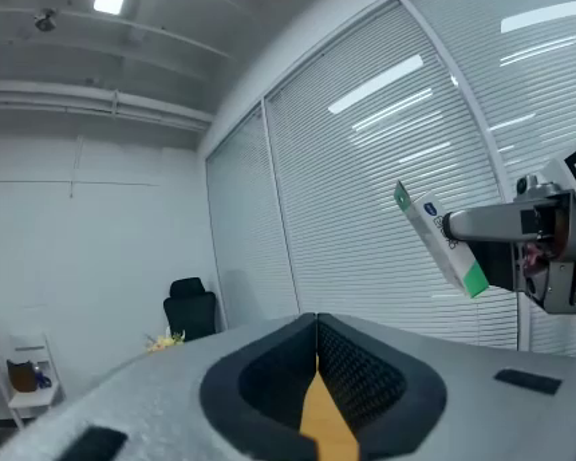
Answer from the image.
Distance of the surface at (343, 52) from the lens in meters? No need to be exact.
0.8 m
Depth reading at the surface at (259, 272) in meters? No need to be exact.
1.5 m
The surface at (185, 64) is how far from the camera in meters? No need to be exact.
1.7 m
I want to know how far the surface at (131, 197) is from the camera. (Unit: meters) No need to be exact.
1.8 m
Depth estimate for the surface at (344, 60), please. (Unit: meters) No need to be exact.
0.8 m
